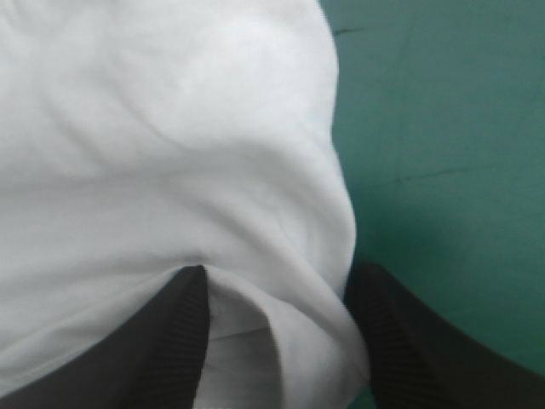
> Estimate the camera's range to the T-shirt at (x=153, y=128). In m, please.
0.099 m
> Which one's nearer, point (x=473, y=365) or point (x=80, y=37)?
point (x=473, y=365)
> Let me know the depth of point (x=391, y=103). In m, please.
0.104 m
> If I drew a straight line from the T-shirt at (x=153, y=128) to point (x=80, y=37), how long would it be in m?
0.025 m
> How far does the camera sit from point (x=426, y=141) in m?
0.107 m
> Distance of point (x=20, y=43) from the lens in m?
0.096 m
> Work out how far point (x=392, y=38) is from the camera's viewpoint. In m, please.
0.101 m
> Calculate the distance from point (x=20, y=43) to point (x=343, y=293). In m, please.
0.100 m
